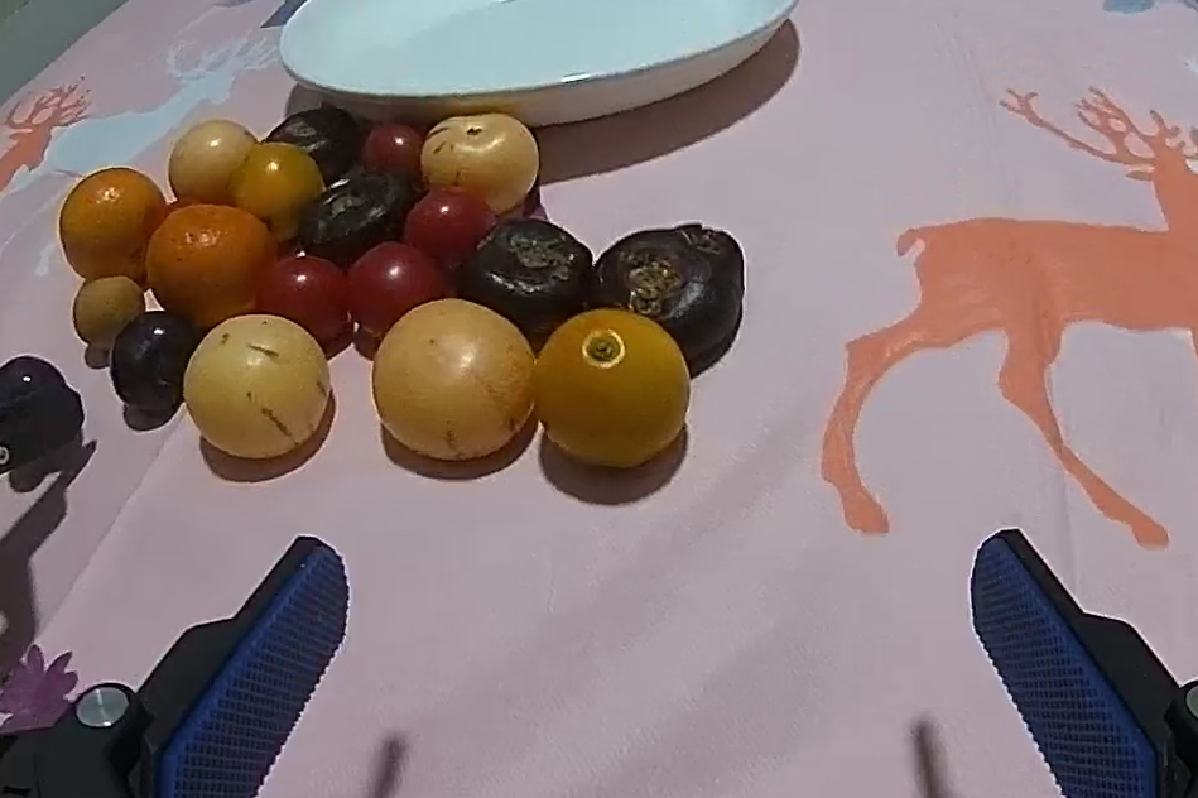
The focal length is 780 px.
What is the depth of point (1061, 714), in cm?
7.6
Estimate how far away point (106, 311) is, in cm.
22.0
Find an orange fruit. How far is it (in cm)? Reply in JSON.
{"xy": [213, 251], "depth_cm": 21.5}
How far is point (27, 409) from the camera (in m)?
0.17
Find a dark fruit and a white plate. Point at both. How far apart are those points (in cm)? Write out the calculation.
Dark fruit: pixel (676, 274), depth ≈ 21.0 cm
White plate: pixel (557, 18), depth ≈ 38.5 cm
Difference in the image plane ≈ 15.9 cm
Depth difference = 38.5 - 21.0 = 17.5 cm
Distance = sqrt(difference in the image plane^2 + depth difference^2) = sqrt(15.9^2 + 17.5^2) = 23.6 cm
